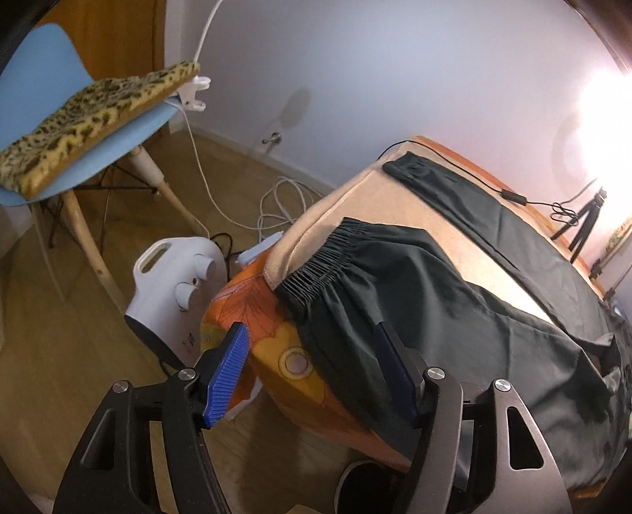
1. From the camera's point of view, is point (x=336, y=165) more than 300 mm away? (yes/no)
Yes
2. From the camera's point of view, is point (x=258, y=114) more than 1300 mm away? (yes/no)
No
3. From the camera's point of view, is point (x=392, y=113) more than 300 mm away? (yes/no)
Yes
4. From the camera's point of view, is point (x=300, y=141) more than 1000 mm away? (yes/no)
No
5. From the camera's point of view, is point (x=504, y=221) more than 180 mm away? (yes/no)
Yes
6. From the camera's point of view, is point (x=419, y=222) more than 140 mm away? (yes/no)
Yes
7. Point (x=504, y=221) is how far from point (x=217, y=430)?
Around 648 mm
